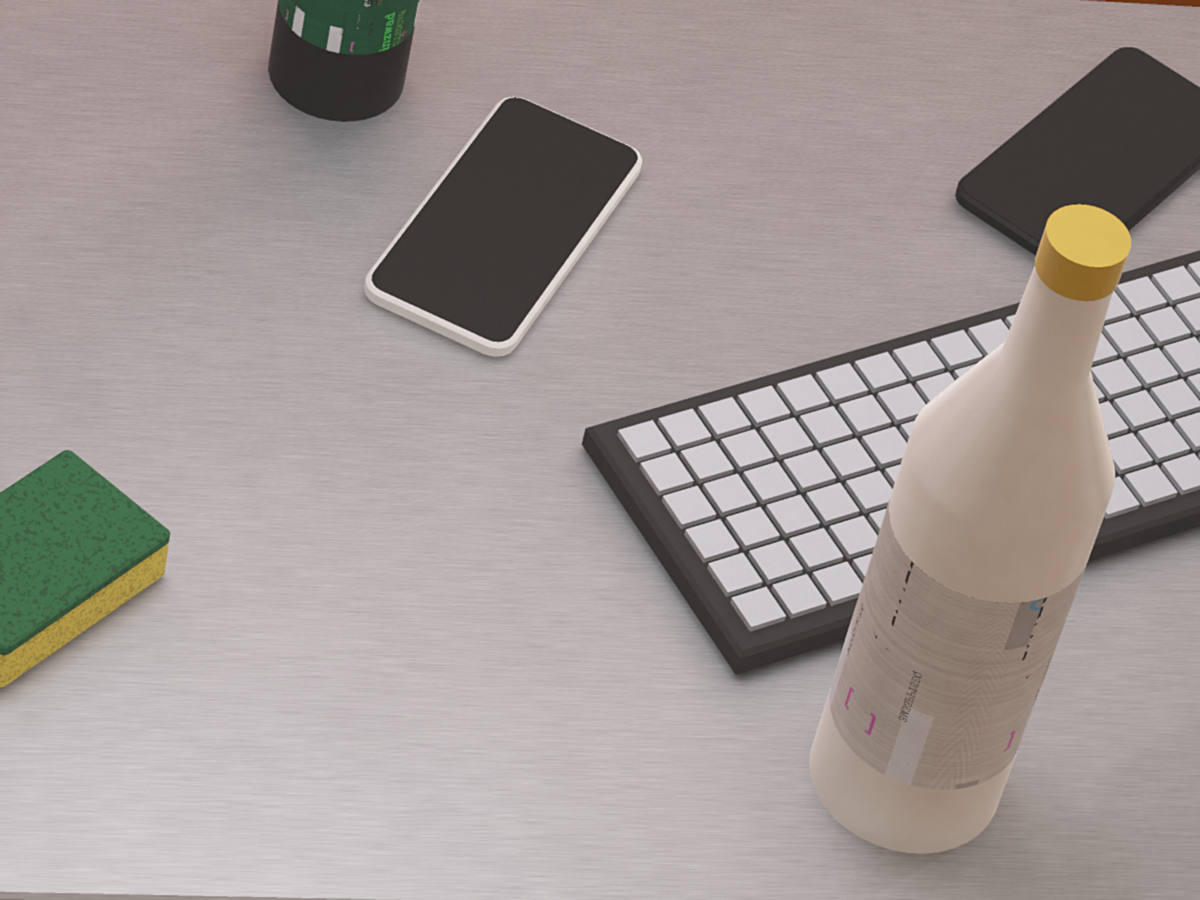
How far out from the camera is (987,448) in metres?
1.66

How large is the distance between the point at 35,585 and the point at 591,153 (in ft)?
1.20

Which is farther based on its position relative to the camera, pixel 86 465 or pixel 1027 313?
pixel 86 465

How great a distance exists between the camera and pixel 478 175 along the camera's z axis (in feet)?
6.57

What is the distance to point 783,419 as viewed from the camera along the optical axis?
6.323 feet

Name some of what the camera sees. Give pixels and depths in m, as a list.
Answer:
- phone (1092, 150): 2.078 m

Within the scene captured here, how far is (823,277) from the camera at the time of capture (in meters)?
2.01

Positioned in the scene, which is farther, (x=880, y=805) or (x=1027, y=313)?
(x=880, y=805)

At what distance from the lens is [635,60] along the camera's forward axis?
208.1cm

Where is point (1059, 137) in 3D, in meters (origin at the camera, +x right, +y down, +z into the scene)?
(0.204, -0.139, 2.080)

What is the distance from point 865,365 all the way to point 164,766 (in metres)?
0.36

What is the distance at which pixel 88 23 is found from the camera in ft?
6.69

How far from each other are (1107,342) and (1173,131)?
6.01 inches

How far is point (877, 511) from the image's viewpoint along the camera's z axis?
1897 millimetres

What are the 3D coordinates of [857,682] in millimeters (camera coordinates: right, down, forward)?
(97, 87, 1760)

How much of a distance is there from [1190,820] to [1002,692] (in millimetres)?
142

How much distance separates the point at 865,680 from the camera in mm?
1754

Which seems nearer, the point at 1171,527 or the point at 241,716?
the point at 241,716
